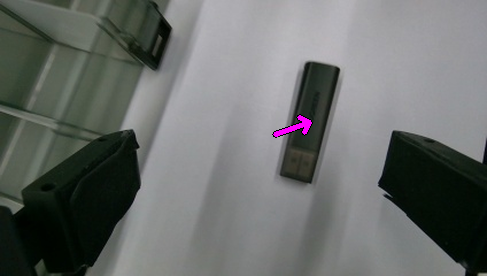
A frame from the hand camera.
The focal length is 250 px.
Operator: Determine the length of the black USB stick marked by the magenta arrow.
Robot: roughly 6.0 cm
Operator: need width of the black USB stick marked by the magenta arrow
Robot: roughly 1.6 cm
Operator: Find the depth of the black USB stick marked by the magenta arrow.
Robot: roughly 12.4 cm
